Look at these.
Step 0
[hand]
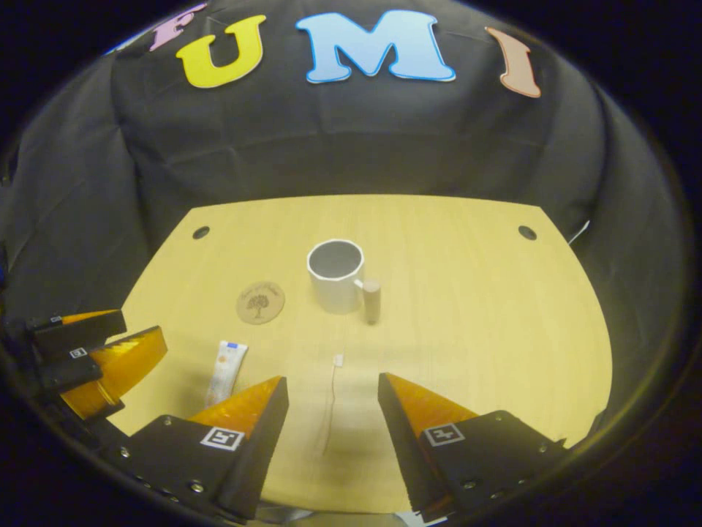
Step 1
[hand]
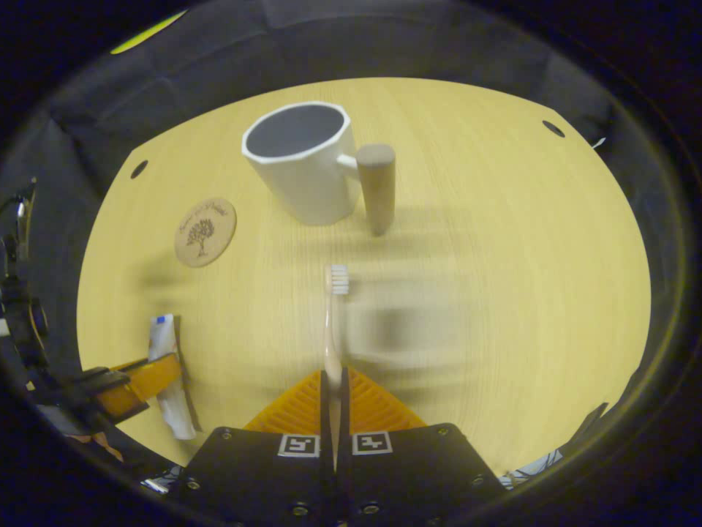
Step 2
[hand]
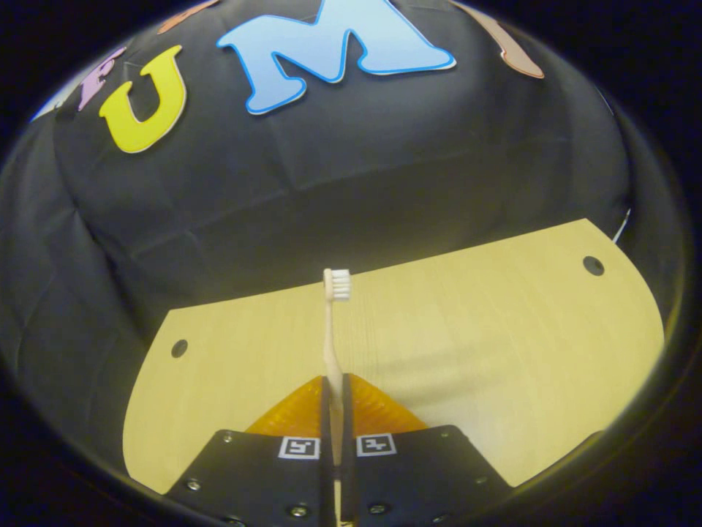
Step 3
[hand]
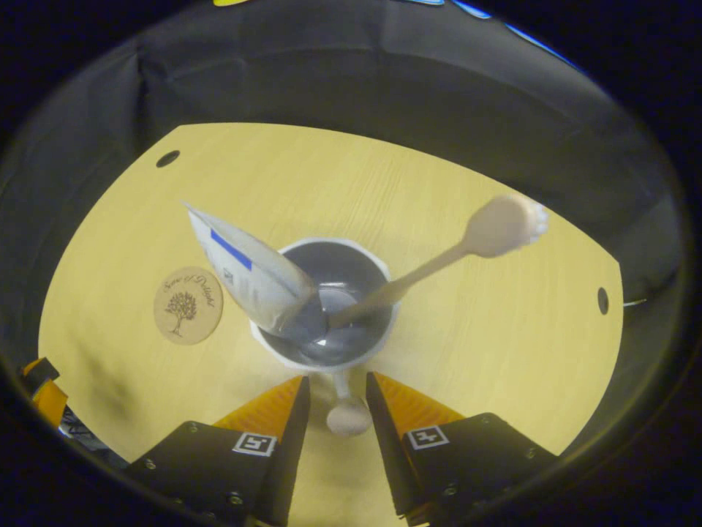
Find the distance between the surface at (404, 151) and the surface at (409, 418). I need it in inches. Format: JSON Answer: {"answer_in": 14.4}
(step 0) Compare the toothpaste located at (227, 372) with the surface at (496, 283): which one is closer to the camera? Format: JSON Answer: {"answer": "toothpaste located at (227, 372)"}
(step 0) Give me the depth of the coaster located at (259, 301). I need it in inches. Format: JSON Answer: {"answer_in": 13.7}
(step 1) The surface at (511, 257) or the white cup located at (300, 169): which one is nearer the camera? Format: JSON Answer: {"answer": "white cup located at (300, 169)"}
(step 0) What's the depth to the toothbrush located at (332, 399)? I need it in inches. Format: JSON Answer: {"answer_in": 9.3}
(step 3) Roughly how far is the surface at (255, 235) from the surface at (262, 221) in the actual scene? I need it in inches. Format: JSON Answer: {"answer_in": 0.8}
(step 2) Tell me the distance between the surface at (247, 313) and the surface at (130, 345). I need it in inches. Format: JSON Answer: {"answer_in": 29.0}
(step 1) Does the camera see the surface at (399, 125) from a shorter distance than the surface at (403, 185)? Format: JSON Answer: {"answer": false}
